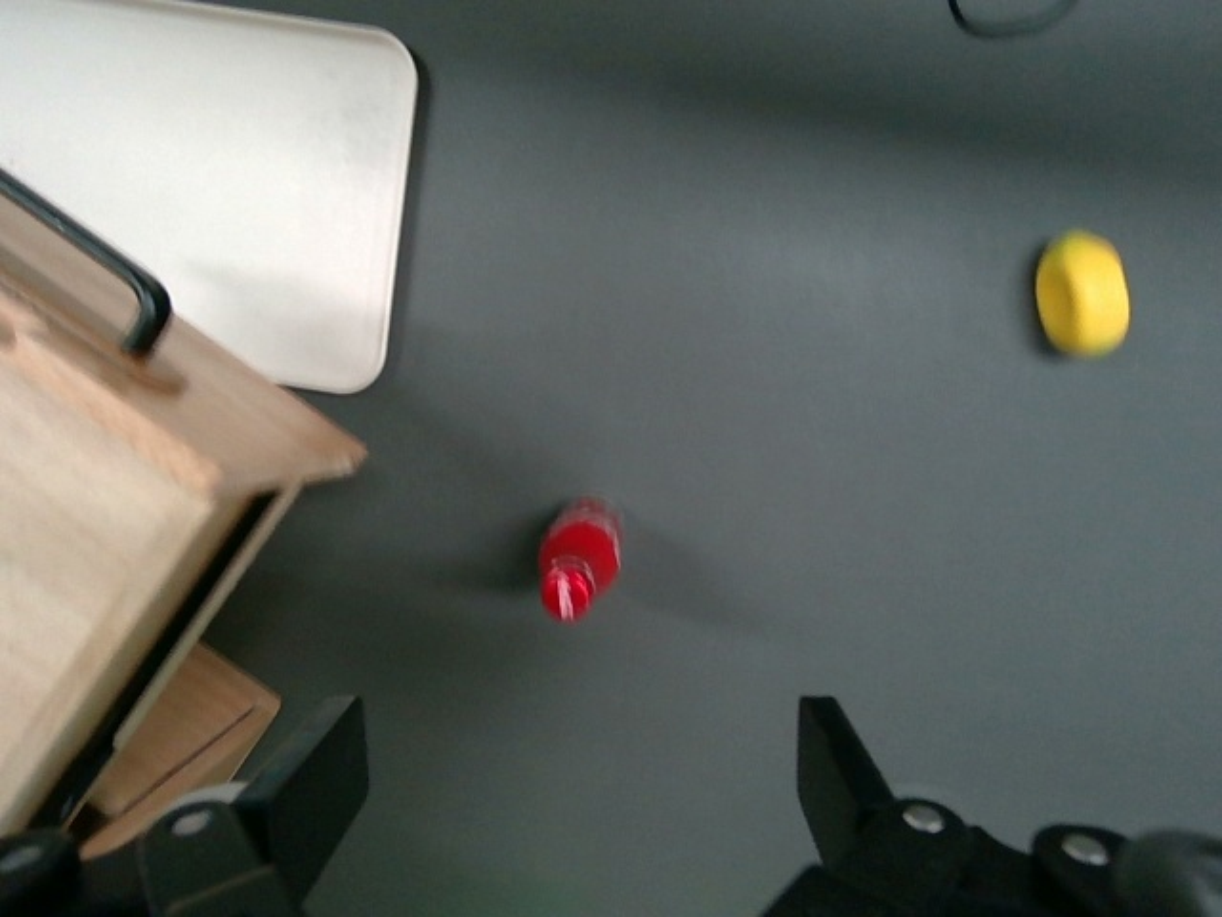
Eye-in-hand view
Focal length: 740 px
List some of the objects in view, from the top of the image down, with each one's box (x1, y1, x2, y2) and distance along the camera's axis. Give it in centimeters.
1. white tray: [0, 0, 418, 394]; 56.3 cm
2. wooden box: [0, 172, 365, 833]; 37.0 cm
3. red bottle: [538, 497, 621, 623]; 44.3 cm

